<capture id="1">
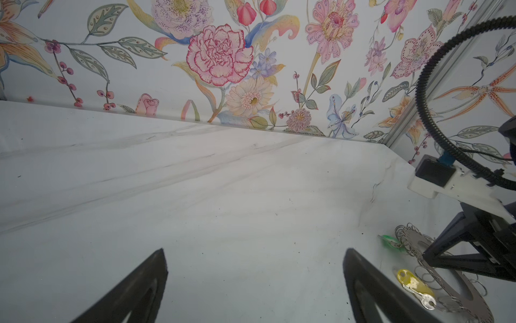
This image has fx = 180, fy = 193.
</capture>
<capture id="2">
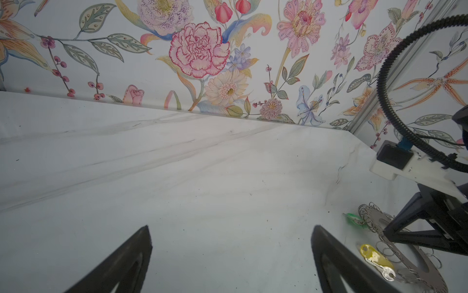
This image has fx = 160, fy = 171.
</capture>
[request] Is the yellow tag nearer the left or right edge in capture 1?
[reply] right
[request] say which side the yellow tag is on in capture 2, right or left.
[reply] right
